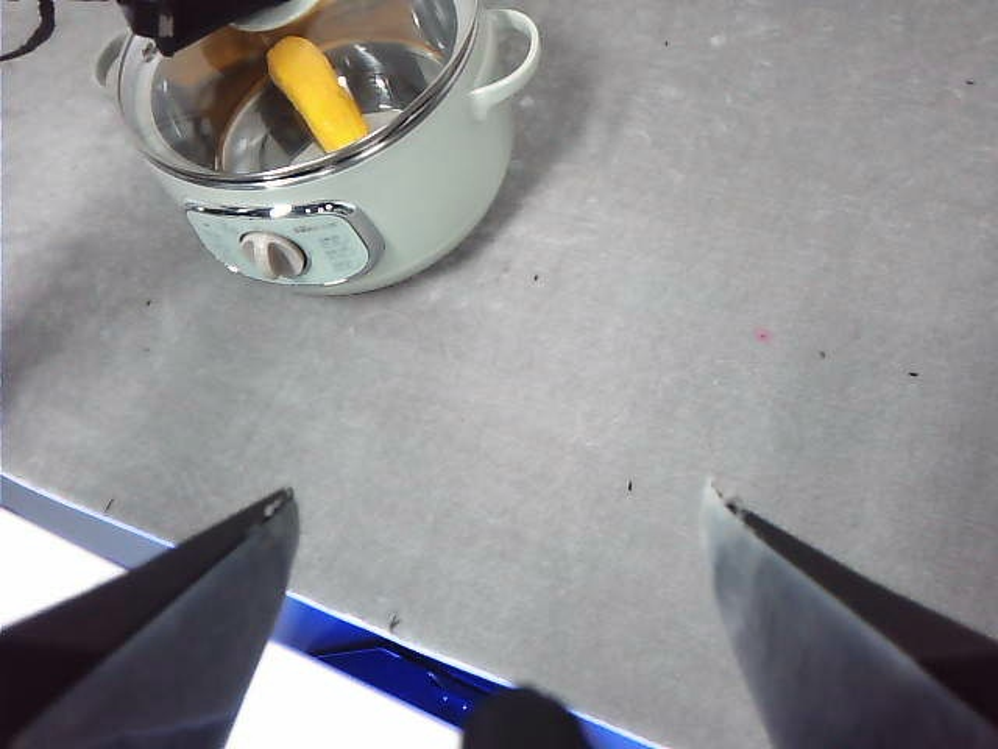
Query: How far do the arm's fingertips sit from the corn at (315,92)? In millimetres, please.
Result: 440 millimetres
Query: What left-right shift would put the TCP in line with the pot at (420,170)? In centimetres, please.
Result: 5.5 centimetres to the left
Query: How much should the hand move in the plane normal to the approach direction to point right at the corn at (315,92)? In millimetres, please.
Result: 133 millimetres to the left; 75 millimetres up
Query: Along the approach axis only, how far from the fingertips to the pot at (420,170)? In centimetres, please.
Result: 33.4 centimetres
